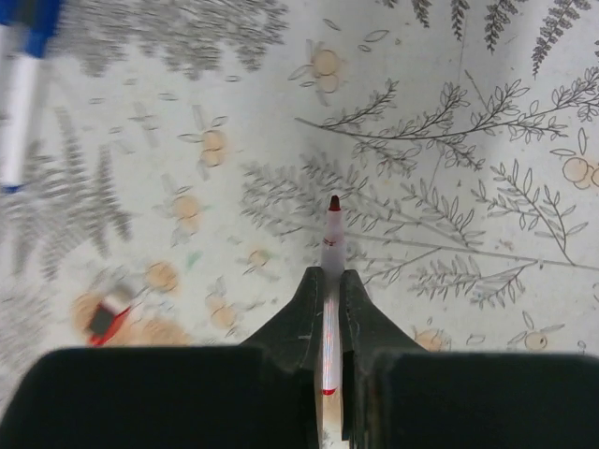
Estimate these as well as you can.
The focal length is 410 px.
How far away from the viewer does point column 325, row 290 sit? Roughly is fine.
=> 5 inches.
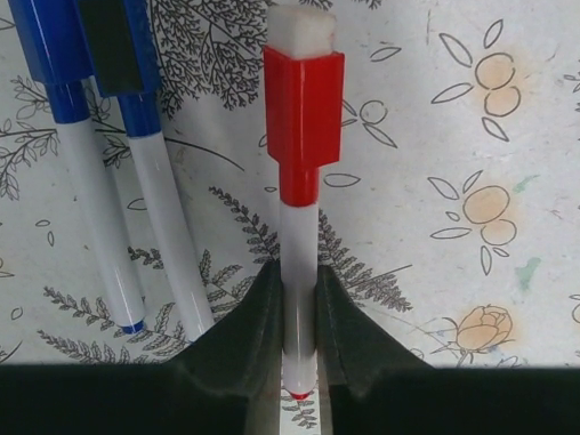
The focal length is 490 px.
How far away from the viewer does point column 571, row 139 sit? Roughly is fine.
=> 5 inches.
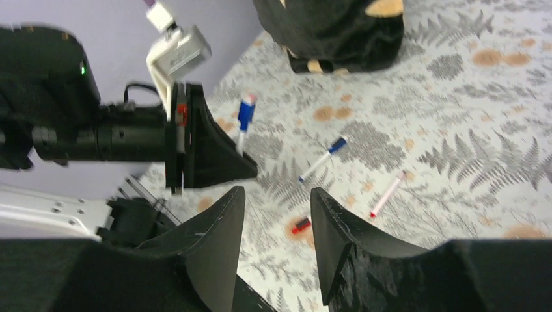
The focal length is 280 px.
How far away from the viewer does point column 437, row 52 sit? Roughly is fine.
=> 20 inches.
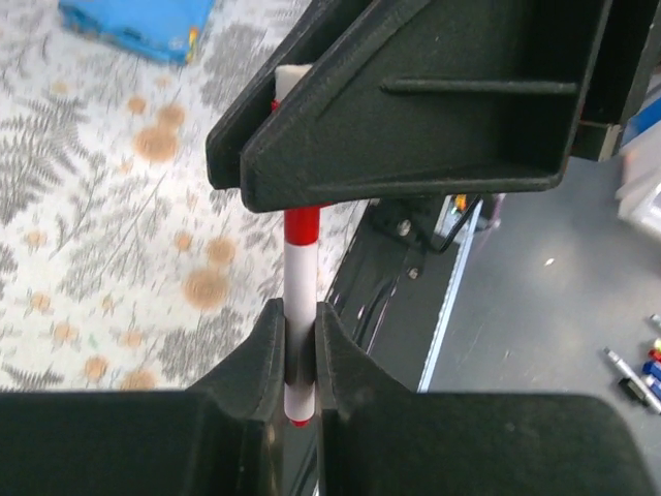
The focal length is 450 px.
How far away from the viewer does point column 229, row 323 sit? Roughly is fine.
=> 16 inches.
